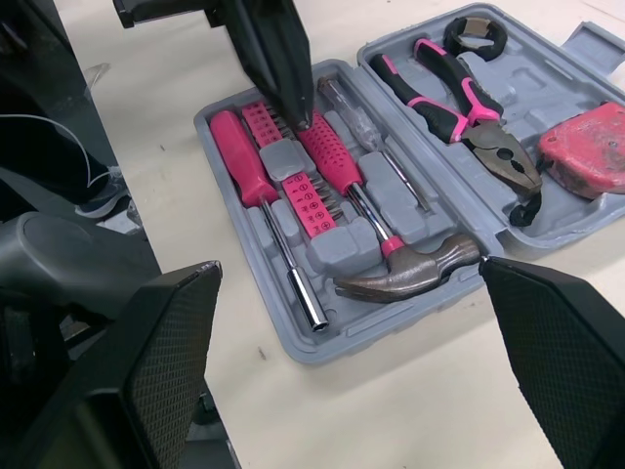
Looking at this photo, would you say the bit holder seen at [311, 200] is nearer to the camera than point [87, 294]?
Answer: Yep.
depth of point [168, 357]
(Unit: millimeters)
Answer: 69 mm.
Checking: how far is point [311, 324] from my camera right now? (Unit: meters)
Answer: 0.189 m.
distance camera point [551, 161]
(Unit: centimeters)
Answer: 22.4 cm.
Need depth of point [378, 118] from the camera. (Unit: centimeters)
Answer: 25.7 cm.
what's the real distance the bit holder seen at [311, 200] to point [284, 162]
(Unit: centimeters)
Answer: 3.5 cm.
